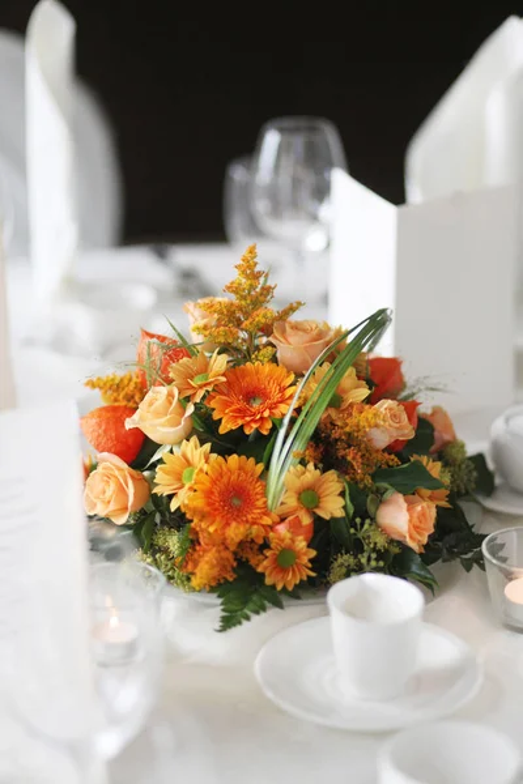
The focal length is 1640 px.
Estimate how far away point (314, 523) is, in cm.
112.9
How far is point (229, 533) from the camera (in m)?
1.071
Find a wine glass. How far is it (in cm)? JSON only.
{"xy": [296, 183], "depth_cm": 190.3}
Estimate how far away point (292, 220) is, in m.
1.919
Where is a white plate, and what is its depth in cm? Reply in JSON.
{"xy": [320, 689], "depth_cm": 101.8}
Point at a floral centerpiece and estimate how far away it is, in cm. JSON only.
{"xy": [277, 454], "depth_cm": 108.1}
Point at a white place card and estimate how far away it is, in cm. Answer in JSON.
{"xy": [433, 285], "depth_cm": 145.5}
